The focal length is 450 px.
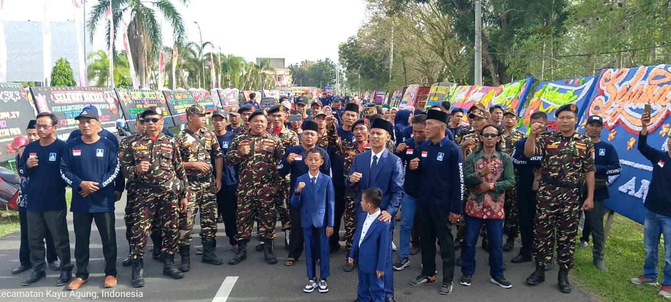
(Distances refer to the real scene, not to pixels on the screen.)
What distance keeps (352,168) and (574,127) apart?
239 cm

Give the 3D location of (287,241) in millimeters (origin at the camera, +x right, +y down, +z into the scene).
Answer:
(-682, 1294, 6496)

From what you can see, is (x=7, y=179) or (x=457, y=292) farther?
(x=7, y=179)

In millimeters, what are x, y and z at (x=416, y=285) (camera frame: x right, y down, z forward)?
(896, 1486, 5033)

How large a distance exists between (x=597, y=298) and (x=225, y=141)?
15.8 feet

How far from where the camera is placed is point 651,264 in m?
4.94

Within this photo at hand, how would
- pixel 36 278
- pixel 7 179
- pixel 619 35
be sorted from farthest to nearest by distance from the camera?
pixel 619 35
pixel 7 179
pixel 36 278

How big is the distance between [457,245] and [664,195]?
2.57 metres

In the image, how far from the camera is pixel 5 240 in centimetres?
660

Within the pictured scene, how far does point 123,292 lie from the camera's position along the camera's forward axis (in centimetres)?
487

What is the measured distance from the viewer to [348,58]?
158ft

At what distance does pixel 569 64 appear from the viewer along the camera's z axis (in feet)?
51.8

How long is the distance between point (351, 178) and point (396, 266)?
1.54 meters

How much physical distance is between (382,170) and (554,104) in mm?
5021

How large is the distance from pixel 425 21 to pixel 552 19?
12314 mm

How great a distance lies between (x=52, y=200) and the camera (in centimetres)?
499

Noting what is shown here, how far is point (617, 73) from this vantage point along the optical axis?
6742mm

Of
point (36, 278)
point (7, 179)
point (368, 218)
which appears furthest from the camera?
point (7, 179)

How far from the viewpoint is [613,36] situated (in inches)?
484

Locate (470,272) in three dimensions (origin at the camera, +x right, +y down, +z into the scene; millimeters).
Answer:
(1489, 1340, 5013)

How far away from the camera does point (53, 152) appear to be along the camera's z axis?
16.4 ft

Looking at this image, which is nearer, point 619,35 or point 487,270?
point 487,270

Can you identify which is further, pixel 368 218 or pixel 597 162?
pixel 597 162
